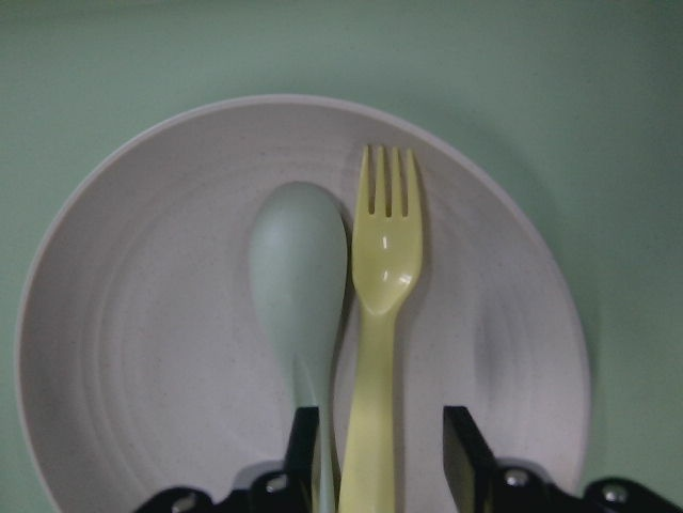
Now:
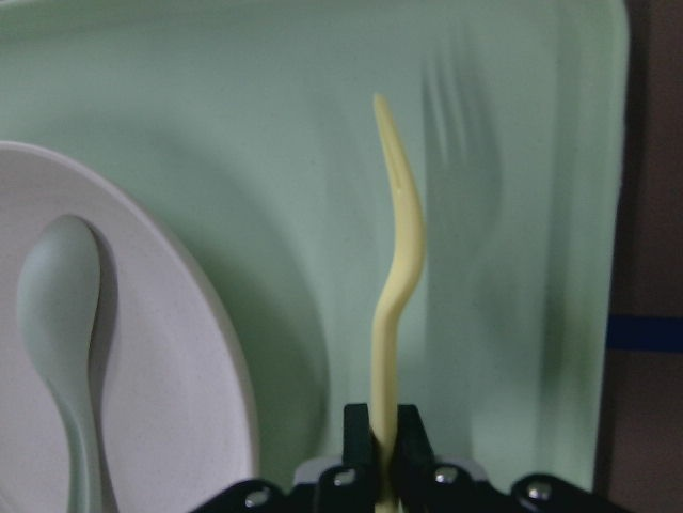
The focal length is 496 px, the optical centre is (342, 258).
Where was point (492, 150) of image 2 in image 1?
out of view
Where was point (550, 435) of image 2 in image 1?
out of view
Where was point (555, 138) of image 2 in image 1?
out of view
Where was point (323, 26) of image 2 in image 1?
out of view
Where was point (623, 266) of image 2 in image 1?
out of view
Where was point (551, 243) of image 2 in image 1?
out of view
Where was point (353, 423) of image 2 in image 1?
on the gripper
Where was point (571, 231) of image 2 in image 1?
out of view
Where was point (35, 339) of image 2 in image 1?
[284, 315]
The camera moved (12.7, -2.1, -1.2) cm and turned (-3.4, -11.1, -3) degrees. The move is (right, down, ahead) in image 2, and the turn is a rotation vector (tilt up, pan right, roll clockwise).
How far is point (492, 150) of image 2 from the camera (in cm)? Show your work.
Match in image 1: out of view, so can't triangulate
Depth ≈ 14.4 cm
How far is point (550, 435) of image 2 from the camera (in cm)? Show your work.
Match in image 1: out of view, so can't triangulate
Depth ≈ 14.9 cm
